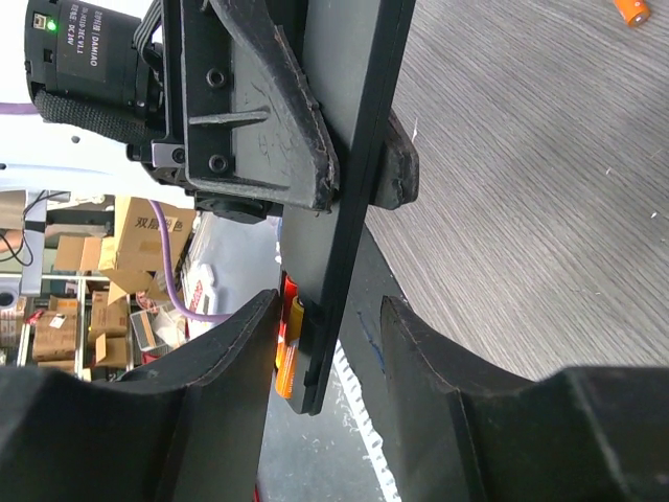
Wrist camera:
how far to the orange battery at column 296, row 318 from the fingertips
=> 0.018 meters
